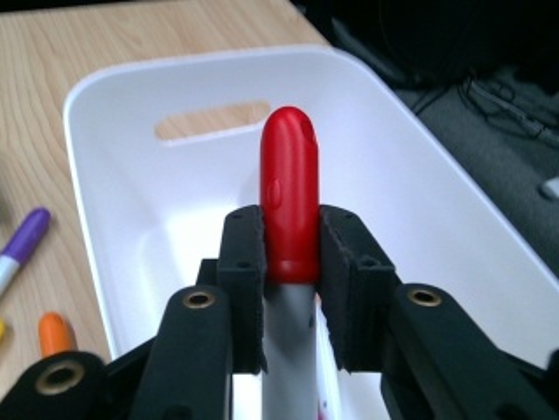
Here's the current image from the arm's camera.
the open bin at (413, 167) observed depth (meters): 0.230
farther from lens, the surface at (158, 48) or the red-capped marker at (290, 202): surface at (158, 48)
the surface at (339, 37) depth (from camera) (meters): 1.568
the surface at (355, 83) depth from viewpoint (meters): 0.248
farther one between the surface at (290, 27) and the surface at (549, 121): surface at (549, 121)
